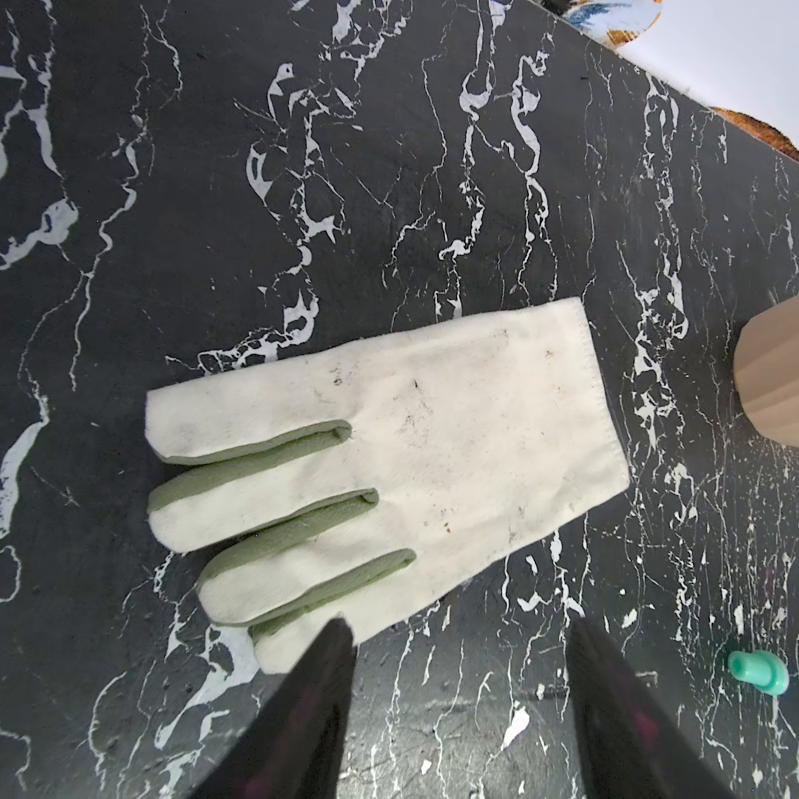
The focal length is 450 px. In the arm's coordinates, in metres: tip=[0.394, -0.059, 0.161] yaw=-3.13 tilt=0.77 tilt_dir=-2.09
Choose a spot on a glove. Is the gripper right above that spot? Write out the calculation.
Glove: pixel (393, 457)
Where the gripper would land: (341, 551)
Error right in the image ≈ 0.025 m
Error up in the image ≈ 0.042 m
Image right, in the arm's axes = (cos(yaw), sin(yaw)) = (cos(-3.13), sin(-3.13)) = (-1.000, -0.012)
Image up, in the arm's axes = (-sin(yaw), cos(yaw)) = (0.012, -1.000)
Move = error right · image right + error up · image up = 0.025 · (-1.000, -0.012) + 0.042 · (0.012, -1.000) = (-0.024, -0.042) m
Target = tip + move = (0.394, -0.059) + (-0.024, -0.042) = (0.370, -0.101) m
Distance to move = √((-0.024)² + (-0.042)²) = 0.048 m
Lined up (within 0.02 m)? 0.048 ≥ 0.02, so no
